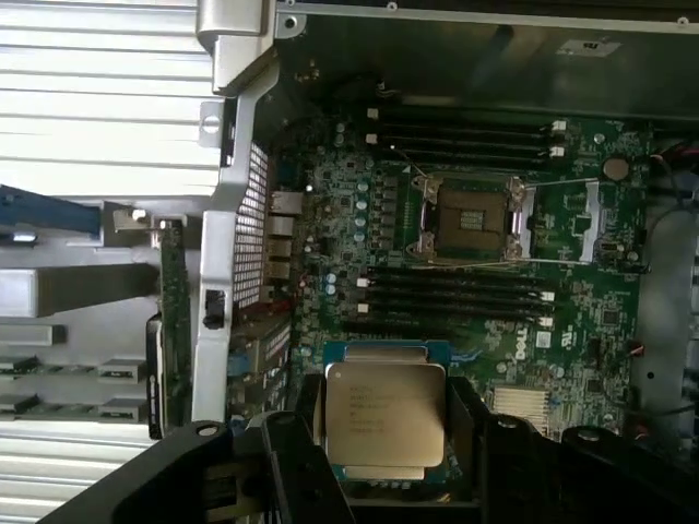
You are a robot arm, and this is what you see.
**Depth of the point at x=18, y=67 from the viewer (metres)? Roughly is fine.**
The point at x=18, y=67 has a depth from the camera of 0.39 metres.

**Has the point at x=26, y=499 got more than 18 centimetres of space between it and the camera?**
Yes.

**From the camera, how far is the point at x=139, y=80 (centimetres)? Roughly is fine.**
The z-distance from the camera to the point at x=139, y=80 is 39 centimetres.

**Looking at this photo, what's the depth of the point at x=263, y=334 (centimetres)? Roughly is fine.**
The estimated depth of the point at x=263, y=334 from the camera is 27 centimetres.

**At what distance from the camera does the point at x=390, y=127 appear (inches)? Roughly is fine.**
The point at x=390, y=127 sits 14 inches from the camera.

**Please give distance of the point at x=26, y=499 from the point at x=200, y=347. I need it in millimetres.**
distance from the point at x=26, y=499 to the point at x=200, y=347 is roughly 332 millimetres

